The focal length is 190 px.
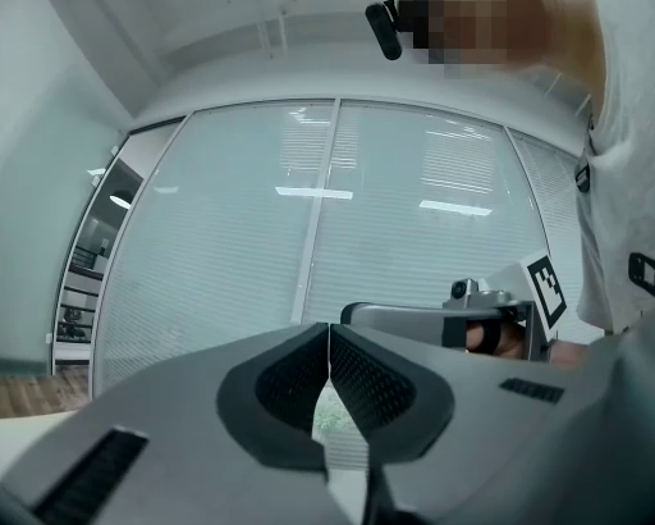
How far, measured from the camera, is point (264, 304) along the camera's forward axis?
0.662 meters

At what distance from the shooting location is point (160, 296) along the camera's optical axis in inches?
27.45

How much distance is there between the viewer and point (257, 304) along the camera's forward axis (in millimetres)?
664

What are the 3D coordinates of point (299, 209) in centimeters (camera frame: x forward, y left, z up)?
(74.1, 11.1, 21.0)

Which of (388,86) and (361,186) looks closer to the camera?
(361,186)

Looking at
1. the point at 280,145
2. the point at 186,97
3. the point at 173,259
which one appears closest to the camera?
the point at 173,259

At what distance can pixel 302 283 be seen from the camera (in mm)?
665

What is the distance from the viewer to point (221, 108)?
986 mm

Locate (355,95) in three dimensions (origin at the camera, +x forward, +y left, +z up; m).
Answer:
(0.896, -0.166, 1.002)

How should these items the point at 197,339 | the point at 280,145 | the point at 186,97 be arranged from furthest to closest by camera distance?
the point at 186,97, the point at 280,145, the point at 197,339

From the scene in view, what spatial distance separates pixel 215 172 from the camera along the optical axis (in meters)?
0.832

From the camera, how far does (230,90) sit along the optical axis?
3.372 ft

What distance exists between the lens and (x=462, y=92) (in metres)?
0.890

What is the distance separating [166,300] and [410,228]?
1.041 meters

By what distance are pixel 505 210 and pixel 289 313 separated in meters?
1.036

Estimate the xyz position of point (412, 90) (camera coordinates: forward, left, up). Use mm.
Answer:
(904, -570, 1121)

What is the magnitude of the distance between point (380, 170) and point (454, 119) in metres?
0.694

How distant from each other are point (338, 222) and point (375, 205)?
0.542 ft

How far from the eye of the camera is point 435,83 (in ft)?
3.018

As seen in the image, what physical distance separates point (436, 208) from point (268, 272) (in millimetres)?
714

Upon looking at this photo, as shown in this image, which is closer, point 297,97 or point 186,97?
point 297,97

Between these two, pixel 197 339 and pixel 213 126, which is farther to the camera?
pixel 213 126

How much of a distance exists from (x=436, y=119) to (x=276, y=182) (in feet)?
3.218
